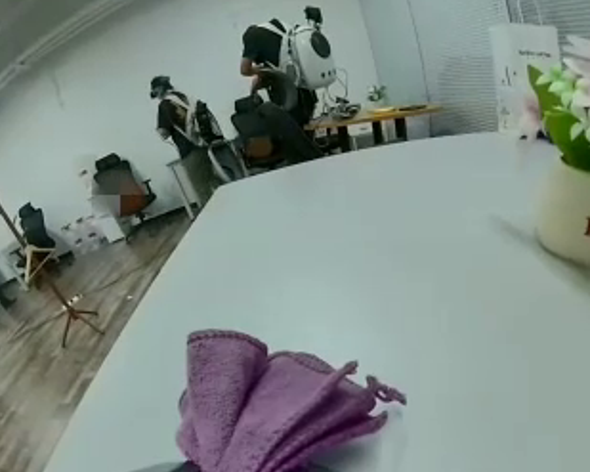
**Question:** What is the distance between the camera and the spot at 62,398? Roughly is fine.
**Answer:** I'd say 1.2 metres.

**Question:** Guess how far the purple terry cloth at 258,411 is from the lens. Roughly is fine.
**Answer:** Around 0.1 metres.

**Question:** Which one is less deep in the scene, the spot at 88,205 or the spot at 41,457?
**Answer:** It's the spot at 41,457.

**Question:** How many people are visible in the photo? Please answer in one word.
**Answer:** Two

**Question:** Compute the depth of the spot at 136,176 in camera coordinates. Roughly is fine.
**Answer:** It's roughly 3.7 metres from the lens.

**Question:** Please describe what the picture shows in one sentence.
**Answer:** The picture shows a bunched purple cloth above a white tabletop with a potted plant at the right, while two people wearing equipment on their backs stand near chairs and a wooden table in the background of an office-like room.

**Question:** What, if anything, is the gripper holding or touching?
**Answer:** A purple cloth

